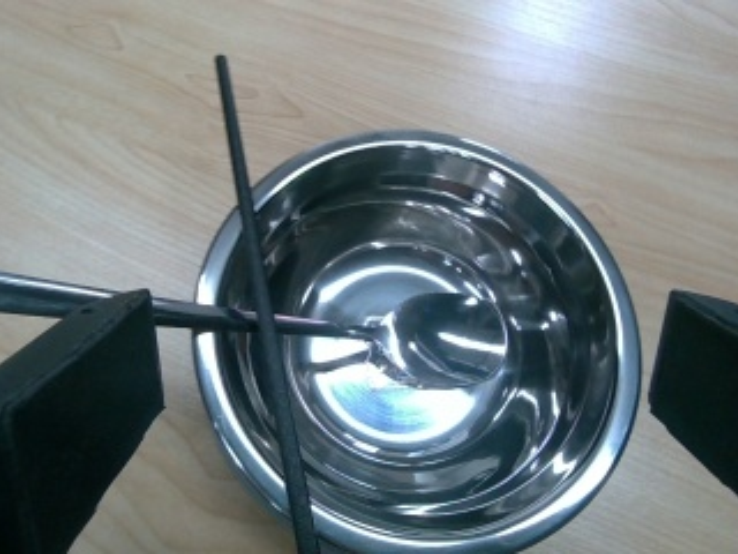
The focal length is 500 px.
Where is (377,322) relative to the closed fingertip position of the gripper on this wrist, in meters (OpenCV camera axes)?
(-0.003, 0.009, 0.079)

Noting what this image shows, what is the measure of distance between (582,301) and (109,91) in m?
0.229

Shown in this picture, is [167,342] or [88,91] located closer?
[167,342]

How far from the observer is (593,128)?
25.8cm

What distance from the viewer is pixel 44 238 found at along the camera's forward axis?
202 mm

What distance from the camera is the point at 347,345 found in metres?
0.191

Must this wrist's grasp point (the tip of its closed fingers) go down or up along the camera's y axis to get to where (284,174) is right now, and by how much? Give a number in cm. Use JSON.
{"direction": "up", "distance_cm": 4.3}

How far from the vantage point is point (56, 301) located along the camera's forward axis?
11.7 centimetres

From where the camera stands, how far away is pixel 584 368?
6.42 inches

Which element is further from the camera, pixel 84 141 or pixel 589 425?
pixel 84 141

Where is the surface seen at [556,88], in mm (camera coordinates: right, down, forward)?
(99, -100, 266)

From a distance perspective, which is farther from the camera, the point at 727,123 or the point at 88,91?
the point at 727,123

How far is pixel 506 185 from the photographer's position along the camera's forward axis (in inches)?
7.13

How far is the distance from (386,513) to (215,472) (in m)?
0.069

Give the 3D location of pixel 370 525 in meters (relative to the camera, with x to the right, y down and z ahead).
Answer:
(0.000, 0.065, 0.131)

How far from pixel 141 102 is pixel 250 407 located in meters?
0.169

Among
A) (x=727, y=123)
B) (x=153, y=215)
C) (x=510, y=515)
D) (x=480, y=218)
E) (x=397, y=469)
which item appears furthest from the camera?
(x=727, y=123)

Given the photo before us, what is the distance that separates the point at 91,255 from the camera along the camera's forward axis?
0.202m

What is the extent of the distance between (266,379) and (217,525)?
56mm

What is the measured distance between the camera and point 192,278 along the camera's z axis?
0.663 feet

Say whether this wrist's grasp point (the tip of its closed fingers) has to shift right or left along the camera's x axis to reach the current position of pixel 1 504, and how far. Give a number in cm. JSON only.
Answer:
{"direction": "left", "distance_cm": 4.7}

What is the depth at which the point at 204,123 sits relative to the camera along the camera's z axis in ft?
0.768

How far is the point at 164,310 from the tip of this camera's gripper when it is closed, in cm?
6.5

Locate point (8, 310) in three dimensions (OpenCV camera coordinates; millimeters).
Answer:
(-82, 8, 111)

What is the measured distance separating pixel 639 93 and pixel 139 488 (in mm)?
300

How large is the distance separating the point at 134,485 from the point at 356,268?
0.362ft

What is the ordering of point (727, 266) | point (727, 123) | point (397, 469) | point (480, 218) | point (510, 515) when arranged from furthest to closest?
point (727, 123) > point (727, 266) > point (480, 218) > point (397, 469) > point (510, 515)
